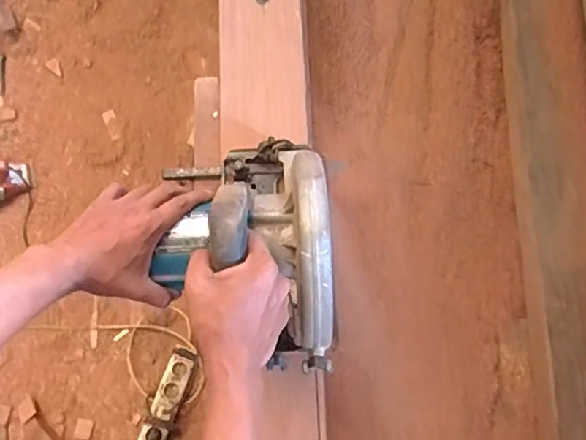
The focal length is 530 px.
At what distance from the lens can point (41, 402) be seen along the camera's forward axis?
1.377 meters

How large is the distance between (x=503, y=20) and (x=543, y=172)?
0.297 m

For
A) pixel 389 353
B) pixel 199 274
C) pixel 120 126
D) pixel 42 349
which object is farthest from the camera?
pixel 120 126

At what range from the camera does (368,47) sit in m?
0.797

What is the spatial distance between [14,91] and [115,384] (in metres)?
0.978

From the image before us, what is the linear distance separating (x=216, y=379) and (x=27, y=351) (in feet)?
4.018

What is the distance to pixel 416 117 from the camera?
77.8 cm

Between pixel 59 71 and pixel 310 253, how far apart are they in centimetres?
146.5

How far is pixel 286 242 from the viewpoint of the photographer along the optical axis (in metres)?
0.528

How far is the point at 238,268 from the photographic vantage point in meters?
0.445

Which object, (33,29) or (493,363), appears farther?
(33,29)

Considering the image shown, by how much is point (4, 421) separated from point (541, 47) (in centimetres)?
148.3

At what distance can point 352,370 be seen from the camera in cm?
67.9

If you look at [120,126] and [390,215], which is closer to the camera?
[390,215]

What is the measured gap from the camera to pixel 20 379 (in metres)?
1.406

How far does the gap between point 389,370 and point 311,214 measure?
29.2 centimetres

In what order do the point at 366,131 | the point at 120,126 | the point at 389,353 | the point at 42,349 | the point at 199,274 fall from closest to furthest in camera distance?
the point at 199,274 → the point at 389,353 → the point at 366,131 → the point at 42,349 → the point at 120,126

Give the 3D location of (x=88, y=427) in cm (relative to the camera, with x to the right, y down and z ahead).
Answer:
(-53.1, 53.8, 138.3)

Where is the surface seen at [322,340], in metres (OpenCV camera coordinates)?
(0.029, 0.118, 0.523)

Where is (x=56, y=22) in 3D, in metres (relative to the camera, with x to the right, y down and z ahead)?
(-0.768, -0.642, 1.735)

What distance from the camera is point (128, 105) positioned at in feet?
5.433

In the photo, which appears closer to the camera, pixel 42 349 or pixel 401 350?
pixel 401 350

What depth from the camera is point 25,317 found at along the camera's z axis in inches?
17.22
